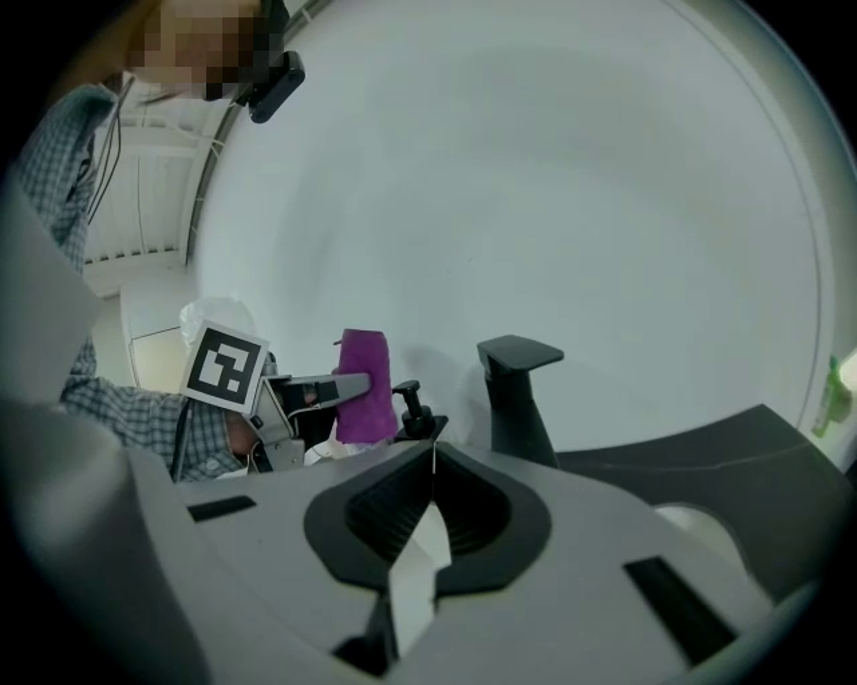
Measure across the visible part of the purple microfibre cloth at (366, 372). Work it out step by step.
True size ~ 13.8 cm
Edges: (366, 331), (366, 442)
Size in the image = 442 - 331 = 111 px
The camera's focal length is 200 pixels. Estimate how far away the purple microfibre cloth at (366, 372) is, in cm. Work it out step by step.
Depth = focal length * true size / size in the image = 200 * 13.8 / 111 = 24.9 cm
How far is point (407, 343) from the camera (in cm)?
31.2
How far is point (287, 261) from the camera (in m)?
0.421
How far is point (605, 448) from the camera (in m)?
0.211
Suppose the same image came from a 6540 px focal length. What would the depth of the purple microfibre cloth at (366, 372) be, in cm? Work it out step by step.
Depth = focal length * true size / size in the image = 6540 * 13.8 / 111 = 813.1 cm
